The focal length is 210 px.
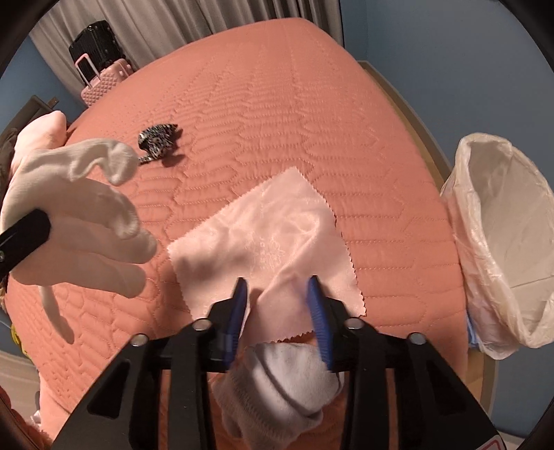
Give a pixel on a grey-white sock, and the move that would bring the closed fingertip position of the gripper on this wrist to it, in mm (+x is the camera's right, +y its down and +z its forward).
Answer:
(280, 384), offset (1, 43, -38)

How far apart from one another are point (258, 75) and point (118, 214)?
30.1 cm

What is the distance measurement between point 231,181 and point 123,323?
0.155 metres

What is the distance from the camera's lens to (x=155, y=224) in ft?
0.557

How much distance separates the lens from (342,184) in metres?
0.151

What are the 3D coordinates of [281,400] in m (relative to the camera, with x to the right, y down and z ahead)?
(0.002, 0.086, 0.085)

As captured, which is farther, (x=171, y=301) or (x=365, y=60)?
(x=365, y=60)

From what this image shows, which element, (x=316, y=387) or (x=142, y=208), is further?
(x=142, y=208)

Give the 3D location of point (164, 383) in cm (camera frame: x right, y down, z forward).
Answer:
(-7.8, 10.5, 10.6)

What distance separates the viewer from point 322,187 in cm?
15.2

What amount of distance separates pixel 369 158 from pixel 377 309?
0.118 meters

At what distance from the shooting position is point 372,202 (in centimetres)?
14.1

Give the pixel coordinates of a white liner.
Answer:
[501, 235]

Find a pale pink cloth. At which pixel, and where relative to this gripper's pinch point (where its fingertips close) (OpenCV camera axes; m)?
[270,235], offset (-0.005, -0.034, 0.013)

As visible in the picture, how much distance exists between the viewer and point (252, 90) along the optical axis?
241 mm

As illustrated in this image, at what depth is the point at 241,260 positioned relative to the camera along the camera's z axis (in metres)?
0.139

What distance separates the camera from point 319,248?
0.129 meters

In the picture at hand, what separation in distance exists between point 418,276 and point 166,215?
201 mm

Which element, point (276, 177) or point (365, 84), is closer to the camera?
point (276, 177)

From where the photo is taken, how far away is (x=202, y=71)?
342 millimetres
